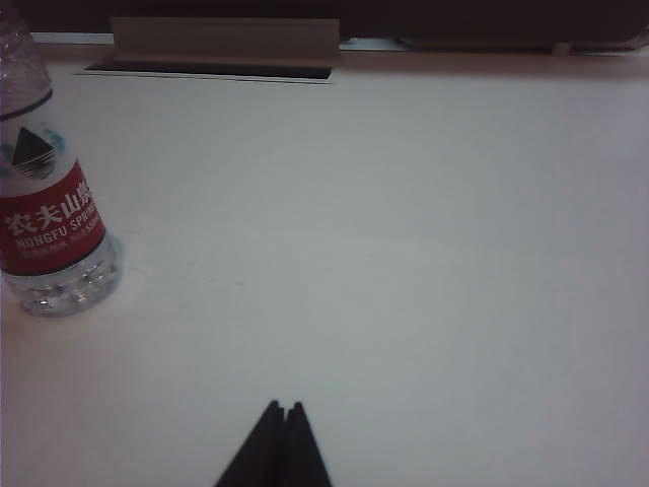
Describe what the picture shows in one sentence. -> A clear plastic bottle with a red and white label stands at the left of a mostly empty pale surface, with dark pointed gripper tips at the bottom and dark objects along the far edge.
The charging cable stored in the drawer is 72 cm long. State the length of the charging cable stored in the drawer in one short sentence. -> The charging cable is 72 cm long.
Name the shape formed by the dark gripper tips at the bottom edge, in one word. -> Triangle
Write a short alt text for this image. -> A Nongfu Spring water bottle on a pale tabletop seen from a gripper camera.
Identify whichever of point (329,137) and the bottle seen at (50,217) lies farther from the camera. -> Point (329,137).
